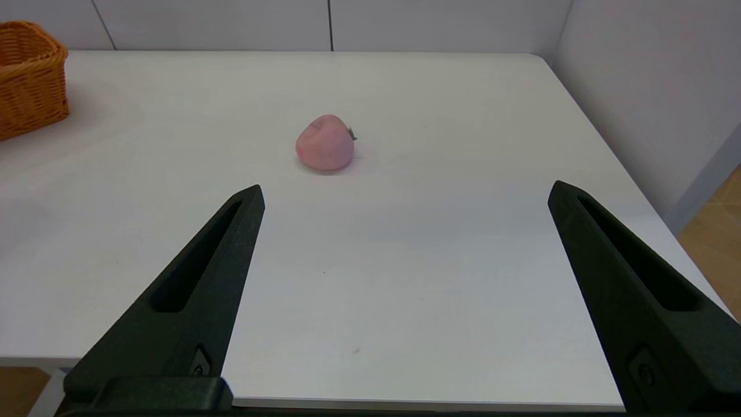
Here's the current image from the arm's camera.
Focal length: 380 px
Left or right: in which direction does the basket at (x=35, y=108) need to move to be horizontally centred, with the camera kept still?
right

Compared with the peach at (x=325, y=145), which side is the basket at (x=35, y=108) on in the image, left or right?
left

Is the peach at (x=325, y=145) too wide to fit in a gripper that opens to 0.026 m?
yes

